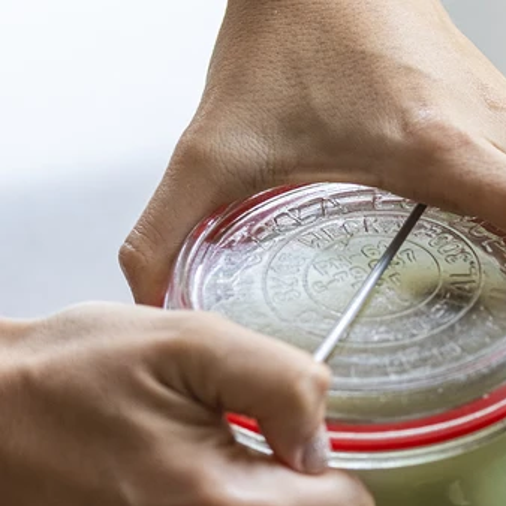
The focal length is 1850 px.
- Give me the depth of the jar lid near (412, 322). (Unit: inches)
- Maybe 20.2 inches.
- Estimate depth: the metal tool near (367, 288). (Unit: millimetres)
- I'd estimate 510 millimetres.
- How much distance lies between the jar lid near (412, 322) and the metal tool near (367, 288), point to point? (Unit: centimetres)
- Looks like 1.6 centimetres.
